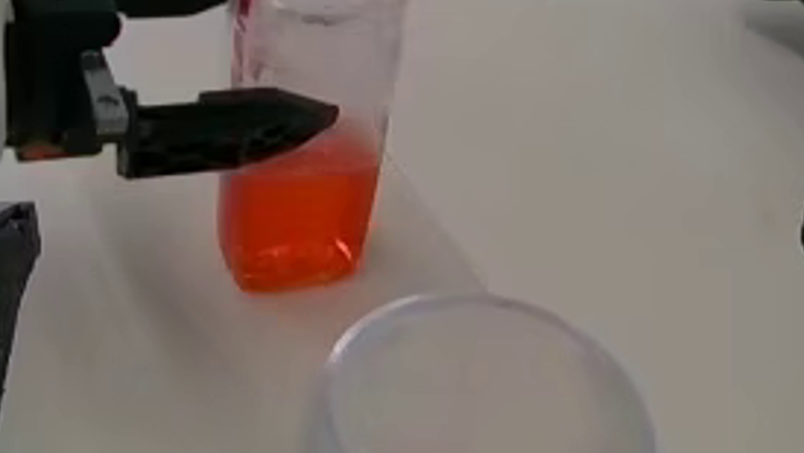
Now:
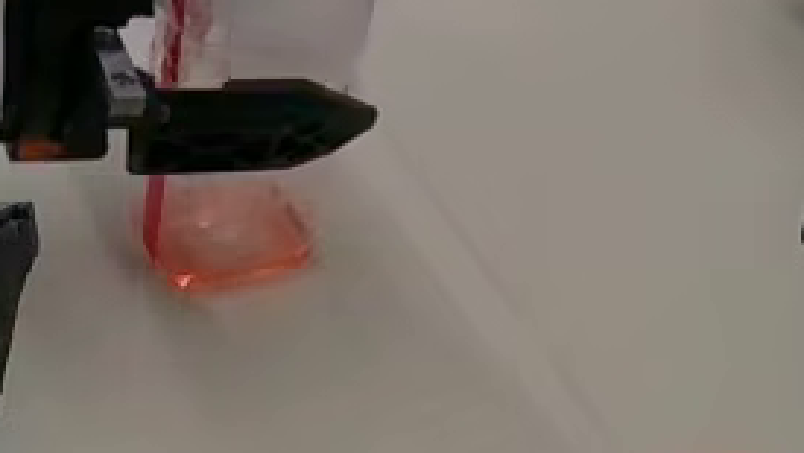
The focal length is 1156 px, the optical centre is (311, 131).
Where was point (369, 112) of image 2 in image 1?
[331, 113]
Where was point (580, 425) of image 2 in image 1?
[524, 372]
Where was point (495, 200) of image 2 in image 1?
[464, 193]
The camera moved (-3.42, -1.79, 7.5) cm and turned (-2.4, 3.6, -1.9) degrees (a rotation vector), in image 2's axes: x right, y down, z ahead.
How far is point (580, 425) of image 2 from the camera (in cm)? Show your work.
Same point in image 1: (524, 372)
Lens distortion: small
Without the rotation = (524, 372) rotated by (2.4, -3.6, 1.9) degrees = (441, 325)
Shift in x = 441 - 580 = -139 px
Pixels from centre = 441 - 311 = 130 px
Depth = (focal length · move right - pixels from centre · move ahead) / shift = (1156 · (-3.42) - 130 · 7.5) / (-139) = (-3953.52 - 975) / (-139) = -4928.52 / (-139) = 35.5 cm
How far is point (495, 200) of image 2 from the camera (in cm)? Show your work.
Same point in image 1: (464, 193)
Lens distortion: small
Without the rotation = (464, 193) rotated by (2.4, -3.6, 1.9) degrees = (389, 148)
Shift in x = 389 - 495 = -106 px
Pixels from centre = 389 - 311 = 78 px
Depth = (focal length · move right - pixels from centre · move ahead) / shift = (1156 · (-3.42) - 78 · 7.5) / (-106) = (-3953.52 - 585) / (-106) = -4538.52 / (-106) = 42.8 cm
